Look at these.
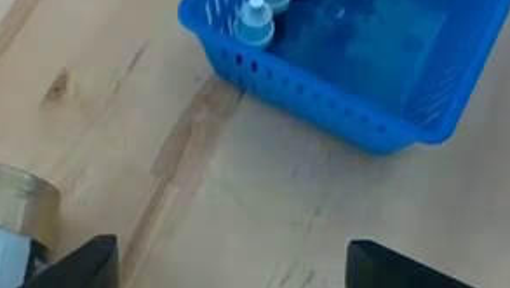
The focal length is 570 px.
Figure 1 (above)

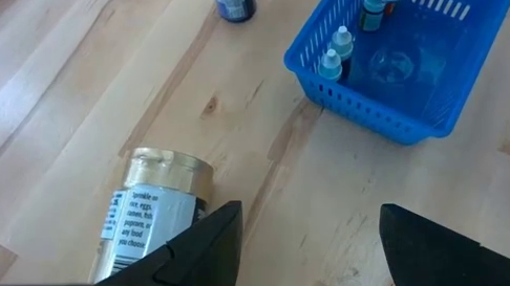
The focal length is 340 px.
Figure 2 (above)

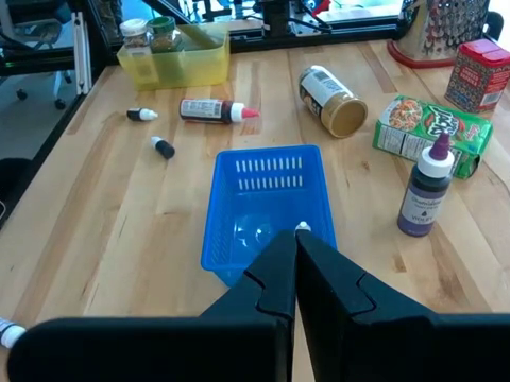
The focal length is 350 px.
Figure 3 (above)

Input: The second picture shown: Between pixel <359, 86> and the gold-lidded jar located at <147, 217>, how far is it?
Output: Just about 7.3 inches.
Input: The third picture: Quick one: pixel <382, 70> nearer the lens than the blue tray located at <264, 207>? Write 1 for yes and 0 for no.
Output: 0
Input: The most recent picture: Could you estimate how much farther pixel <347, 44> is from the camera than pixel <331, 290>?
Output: 24.2 inches, approximately.
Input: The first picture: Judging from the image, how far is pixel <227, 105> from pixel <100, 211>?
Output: Roughly 3.1 inches.
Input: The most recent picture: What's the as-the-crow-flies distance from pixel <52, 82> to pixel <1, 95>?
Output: approx 14.4 inches
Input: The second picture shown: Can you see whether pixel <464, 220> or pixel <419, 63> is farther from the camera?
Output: Pixel <419, 63>, by depth.
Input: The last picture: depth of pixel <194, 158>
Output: I'd estimate 18.7 inches.
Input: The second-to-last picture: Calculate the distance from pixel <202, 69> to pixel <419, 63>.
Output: About 7.1 inches.
